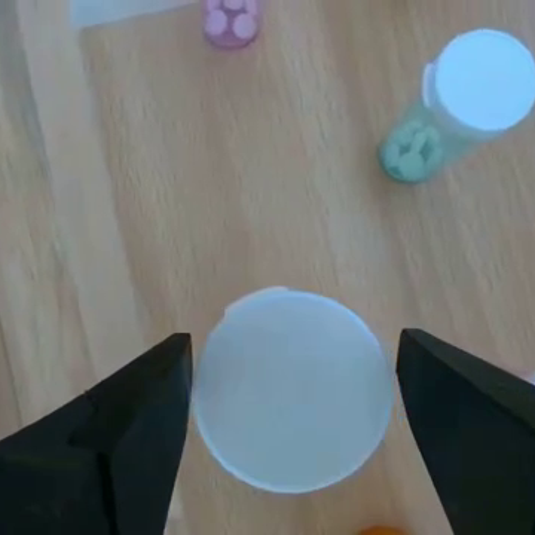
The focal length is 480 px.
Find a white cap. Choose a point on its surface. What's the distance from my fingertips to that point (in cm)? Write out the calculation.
Where the fingertips would meet: pixel (298, 353), depth ≈ 10.9 cm
White cap: pixel (290, 390), depth ≈ 8.8 cm
Forward = object depth − fingertip depth = 8.8 − 10.9 = -2.1 cm
Right of the fingertips ≈ -0.3 cm
Down from the fingertips ≈ 0.3 cm
Straight-line distance = √(forward² + right² + down²) = √((-2.1)² + (-0.3)² + 0.3²) = 2.1 cm
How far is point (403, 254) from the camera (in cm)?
17.3
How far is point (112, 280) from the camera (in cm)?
32.1
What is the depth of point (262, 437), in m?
0.09
